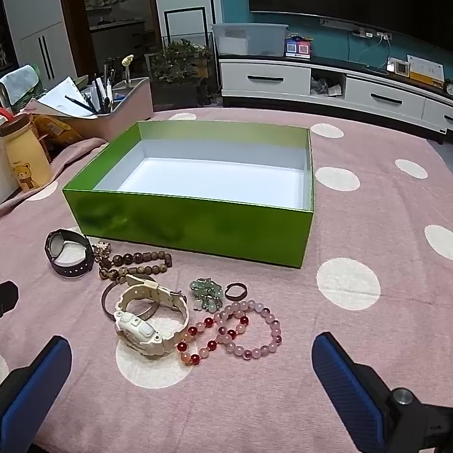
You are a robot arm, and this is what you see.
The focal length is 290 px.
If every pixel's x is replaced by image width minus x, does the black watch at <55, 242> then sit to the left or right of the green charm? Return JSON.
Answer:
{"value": "right"}
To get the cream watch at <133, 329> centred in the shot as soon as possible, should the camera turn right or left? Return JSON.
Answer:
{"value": "left"}
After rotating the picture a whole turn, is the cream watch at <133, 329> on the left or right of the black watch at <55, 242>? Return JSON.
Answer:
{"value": "right"}
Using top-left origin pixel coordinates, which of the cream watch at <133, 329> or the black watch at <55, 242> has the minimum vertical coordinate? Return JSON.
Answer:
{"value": "the black watch"}
